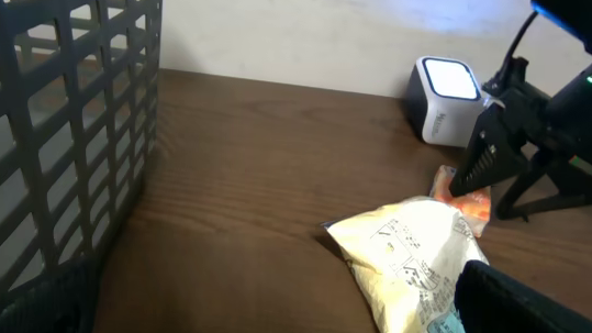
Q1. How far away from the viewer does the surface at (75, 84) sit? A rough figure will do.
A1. 16 centimetres

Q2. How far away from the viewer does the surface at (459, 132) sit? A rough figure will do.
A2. 48 centimetres

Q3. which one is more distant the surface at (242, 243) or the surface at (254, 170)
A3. The surface at (254, 170)

